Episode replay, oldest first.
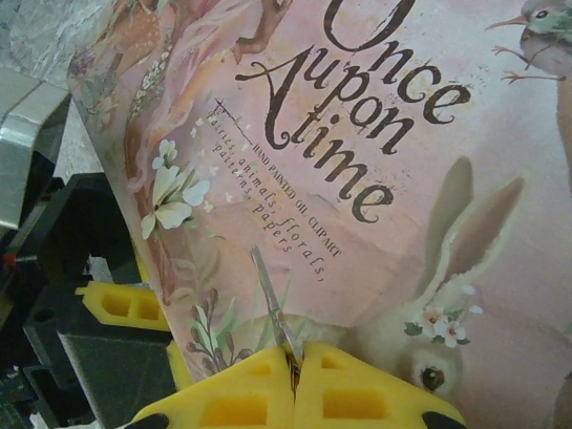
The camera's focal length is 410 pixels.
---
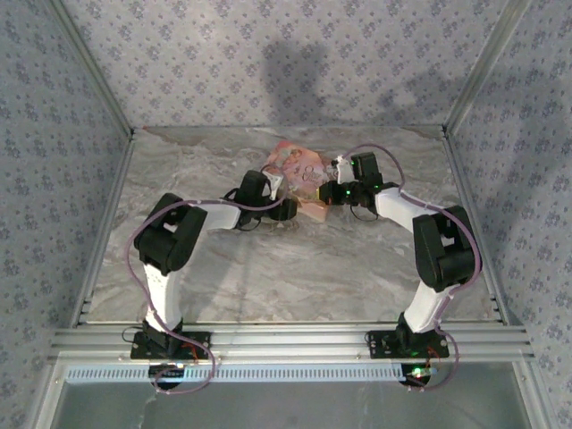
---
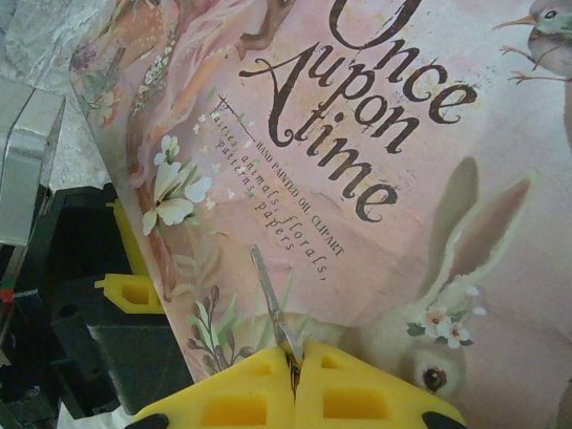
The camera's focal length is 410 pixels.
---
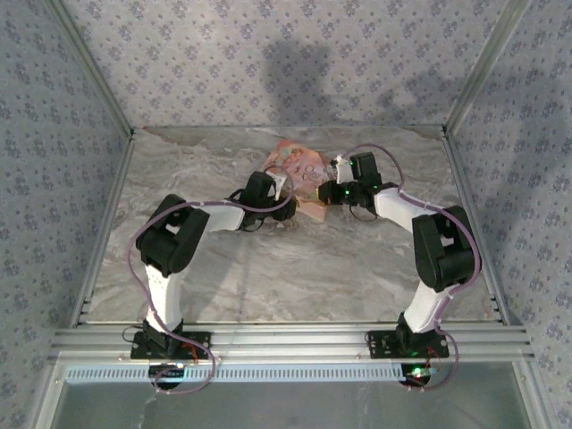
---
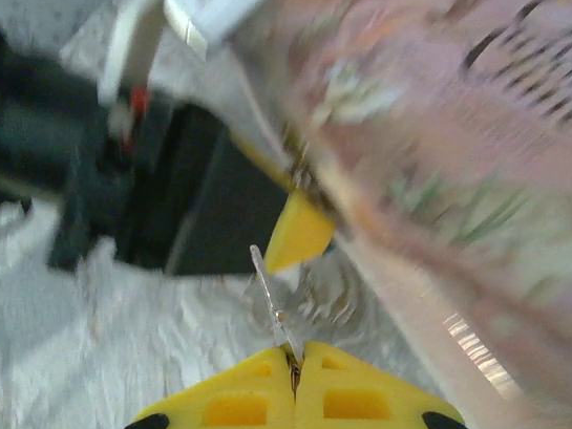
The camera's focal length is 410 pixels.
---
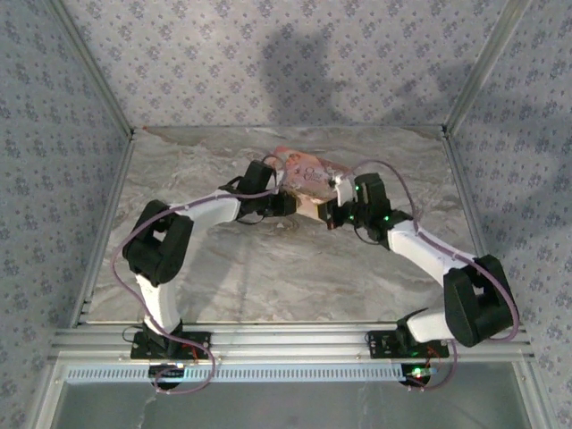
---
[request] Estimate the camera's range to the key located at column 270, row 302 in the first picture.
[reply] It's about 12 cm away.
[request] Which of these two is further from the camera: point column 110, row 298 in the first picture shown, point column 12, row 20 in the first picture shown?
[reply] point column 12, row 20 in the first picture shown
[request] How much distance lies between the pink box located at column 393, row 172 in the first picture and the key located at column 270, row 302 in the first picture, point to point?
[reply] About 5 cm apart.
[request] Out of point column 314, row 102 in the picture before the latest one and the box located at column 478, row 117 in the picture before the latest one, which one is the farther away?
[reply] point column 314, row 102 in the picture before the latest one
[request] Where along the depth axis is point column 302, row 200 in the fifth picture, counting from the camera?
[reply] Its depth is about 16 cm.
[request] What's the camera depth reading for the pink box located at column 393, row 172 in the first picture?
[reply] The depth is 11 cm.
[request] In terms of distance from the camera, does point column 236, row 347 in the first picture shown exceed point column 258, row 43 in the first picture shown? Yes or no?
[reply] no
